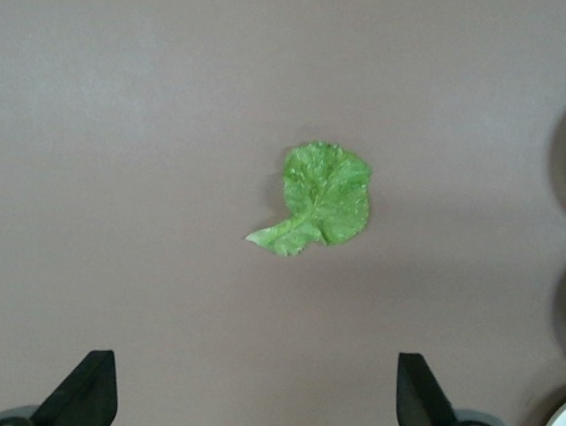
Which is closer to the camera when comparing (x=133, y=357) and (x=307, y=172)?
(x=307, y=172)

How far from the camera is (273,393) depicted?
63.7 centimetres

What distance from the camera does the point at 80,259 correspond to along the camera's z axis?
602mm

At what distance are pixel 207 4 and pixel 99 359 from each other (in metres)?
0.511

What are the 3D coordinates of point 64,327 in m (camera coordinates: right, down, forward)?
(-0.279, 0.146, 0.614)

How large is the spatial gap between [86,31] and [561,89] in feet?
1.931

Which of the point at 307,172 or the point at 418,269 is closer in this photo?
the point at 307,172

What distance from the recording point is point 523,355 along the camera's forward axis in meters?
0.642

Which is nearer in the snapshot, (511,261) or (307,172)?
(307,172)

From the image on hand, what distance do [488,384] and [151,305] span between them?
462 mm

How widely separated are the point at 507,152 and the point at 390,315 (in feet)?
0.843

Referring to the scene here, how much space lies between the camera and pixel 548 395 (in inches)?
25.70

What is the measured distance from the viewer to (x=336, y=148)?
0.586m

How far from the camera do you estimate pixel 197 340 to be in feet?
2.043

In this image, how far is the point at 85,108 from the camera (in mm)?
574

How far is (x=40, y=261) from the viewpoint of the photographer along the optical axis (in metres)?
0.600

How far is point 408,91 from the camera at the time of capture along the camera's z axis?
586mm

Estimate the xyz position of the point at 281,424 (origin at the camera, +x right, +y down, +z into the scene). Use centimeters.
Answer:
(-0.2, 28.1, 64.4)

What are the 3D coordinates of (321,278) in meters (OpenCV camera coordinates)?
(0.049, 0.084, 0.617)

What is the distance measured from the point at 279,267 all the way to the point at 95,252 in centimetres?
23.1

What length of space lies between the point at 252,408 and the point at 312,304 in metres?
0.162
